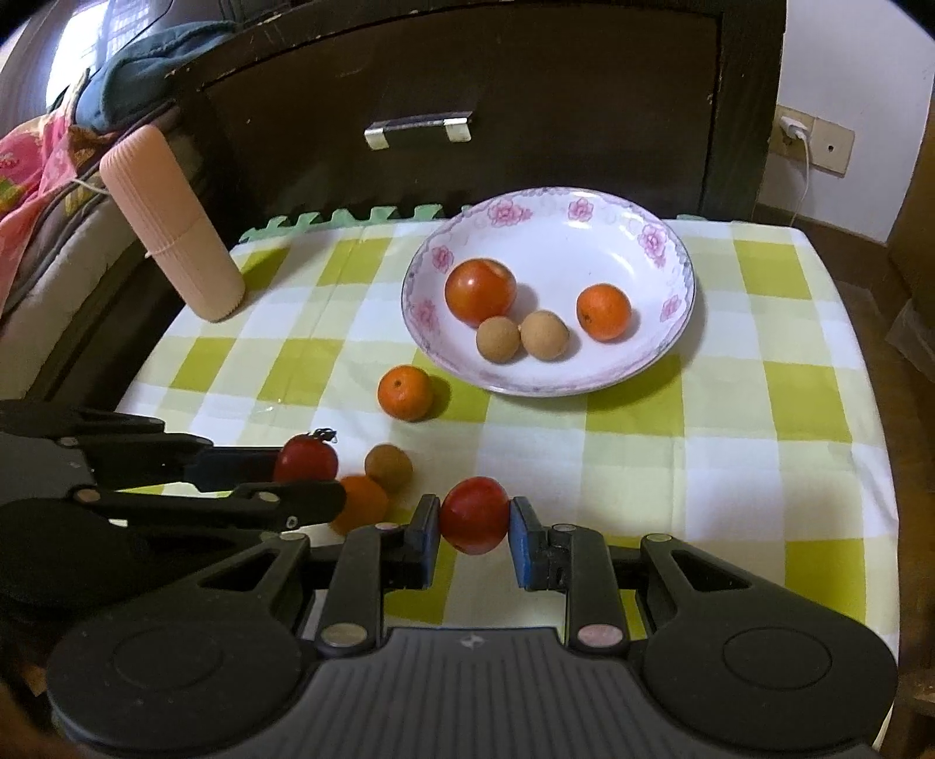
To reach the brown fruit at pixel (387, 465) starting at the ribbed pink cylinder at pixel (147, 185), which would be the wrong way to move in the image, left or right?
left
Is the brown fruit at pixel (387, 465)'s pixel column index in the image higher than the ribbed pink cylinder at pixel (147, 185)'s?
yes
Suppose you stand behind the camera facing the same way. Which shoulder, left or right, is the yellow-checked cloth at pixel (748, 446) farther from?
left
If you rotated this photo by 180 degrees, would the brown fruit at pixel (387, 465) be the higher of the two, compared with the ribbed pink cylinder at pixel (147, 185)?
yes
